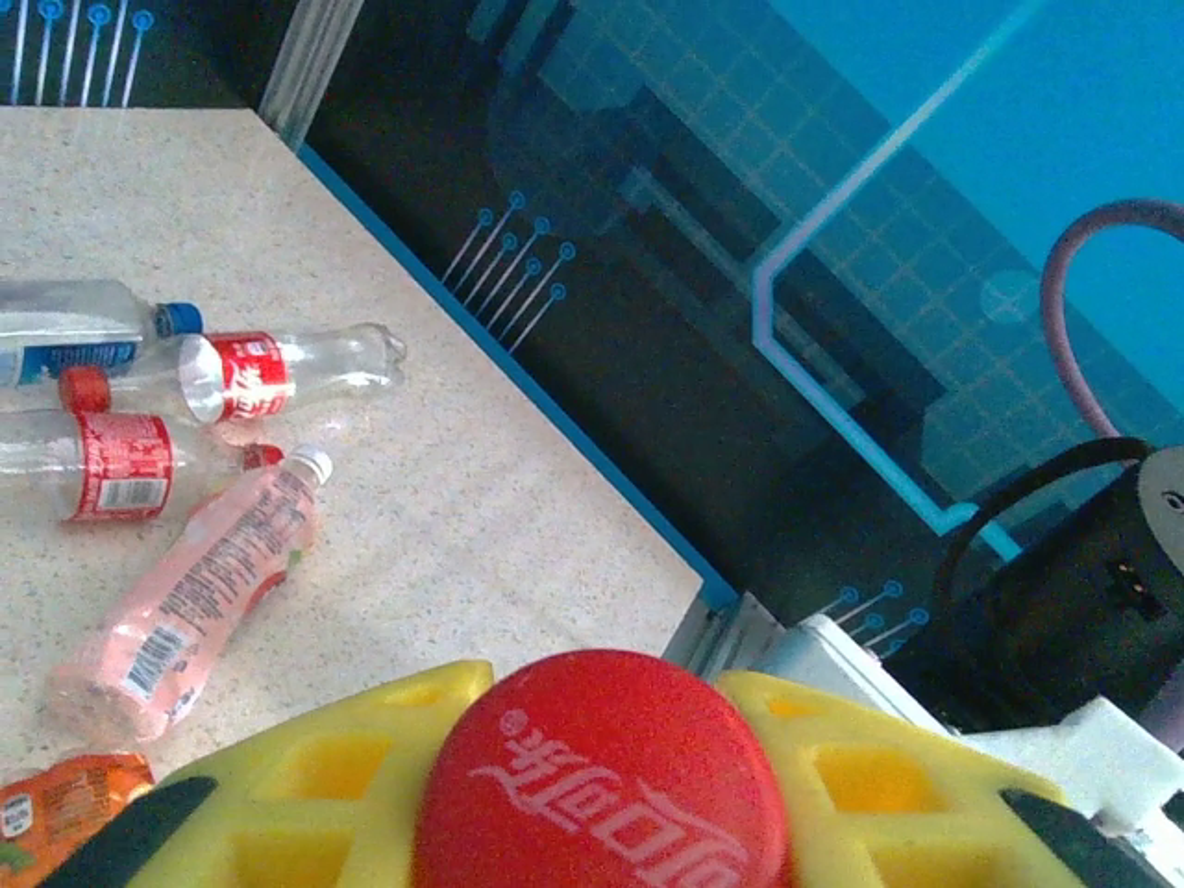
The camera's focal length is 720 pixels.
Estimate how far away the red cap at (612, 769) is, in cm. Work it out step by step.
Actual size ≈ 2.9 cm
Edge pixels: (433, 769), (770, 769)
Apparent size = 770 - 433 = 337 px
Distance = focal length · actual size / apparent size = 720 · 2.9 / 337 = 6.2 cm
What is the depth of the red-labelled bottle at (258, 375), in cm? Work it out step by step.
Actual size ≈ 23.4 cm
Edge pixels: (59, 388), (399, 366)
Apparent size = √((399 - 59)² + (388 - 366)²) = 341 px
Distance = focal length · actual size / apparent size = 720 · 23.4 / 341 = 49.4 cm
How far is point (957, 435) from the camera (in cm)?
62.2
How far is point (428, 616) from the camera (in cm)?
52.2
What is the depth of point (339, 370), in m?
0.562
